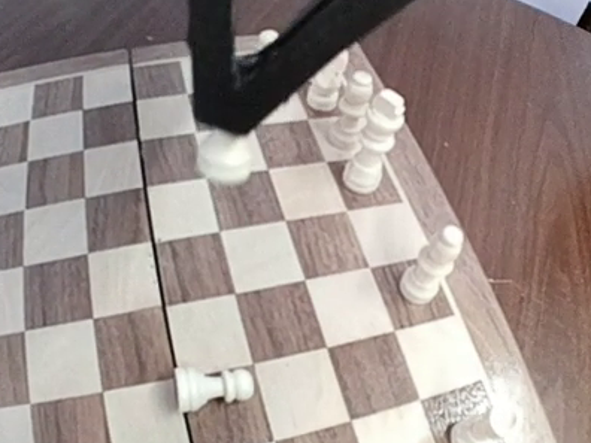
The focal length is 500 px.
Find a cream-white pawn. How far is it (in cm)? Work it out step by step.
Pixel: (197, 388)
Edges: (176, 390), (254, 390)
Span in the image = 254 - 176 = 78 px
Physical span ≈ 2.8 cm
Depth = focal length × physical span / span in the image = 500 × 2.8 / 78 = 17.9 cm
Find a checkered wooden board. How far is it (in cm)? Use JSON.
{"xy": [78, 266], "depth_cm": 20.1}
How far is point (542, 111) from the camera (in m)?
0.334
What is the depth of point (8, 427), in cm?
16.2
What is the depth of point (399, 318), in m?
0.204
